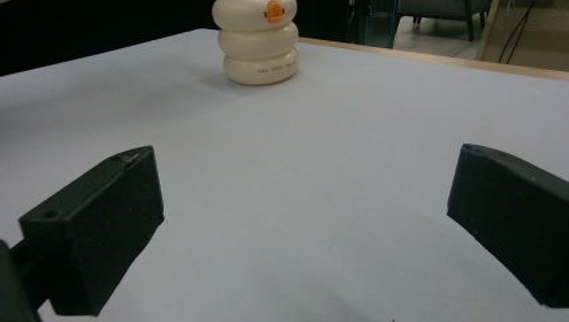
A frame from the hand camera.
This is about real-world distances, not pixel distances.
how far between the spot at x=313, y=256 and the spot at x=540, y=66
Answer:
149.4 cm
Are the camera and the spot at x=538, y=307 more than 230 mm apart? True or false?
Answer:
false
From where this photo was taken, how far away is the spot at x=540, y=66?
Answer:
116.6 cm
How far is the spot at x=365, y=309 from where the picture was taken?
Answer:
13.3 cm
